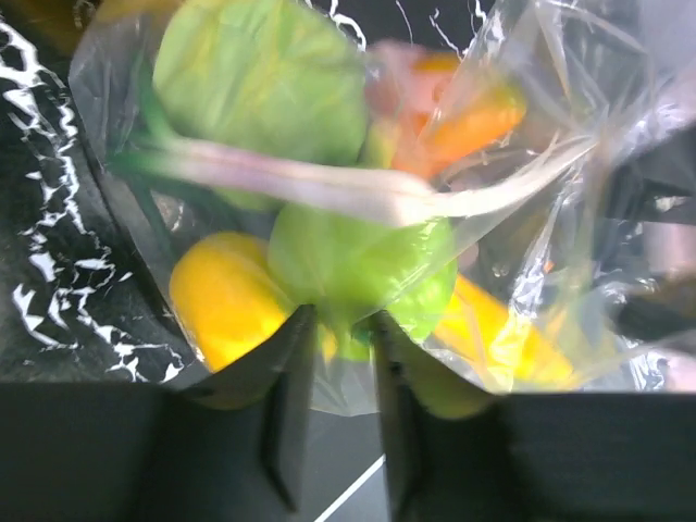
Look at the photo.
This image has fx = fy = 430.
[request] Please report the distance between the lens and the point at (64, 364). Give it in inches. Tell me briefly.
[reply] The range from the camera to the point at (64, 364) is 8.4 inches.
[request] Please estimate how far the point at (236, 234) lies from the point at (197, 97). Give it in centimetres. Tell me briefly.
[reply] The Euclidean distance from the point at (236, 234) to the point at (197, 97) measures 5.5 centimetres.
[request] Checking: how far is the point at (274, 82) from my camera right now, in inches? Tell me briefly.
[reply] The point at (274, 82) lies at roughly 6.0 inches from the camera.
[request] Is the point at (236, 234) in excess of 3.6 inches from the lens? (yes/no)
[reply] Yes.
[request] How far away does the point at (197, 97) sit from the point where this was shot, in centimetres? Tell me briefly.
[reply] The distance from the camera to the point at (197, 97) is 16.2 centimetres.
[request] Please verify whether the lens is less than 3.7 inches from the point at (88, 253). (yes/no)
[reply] No.
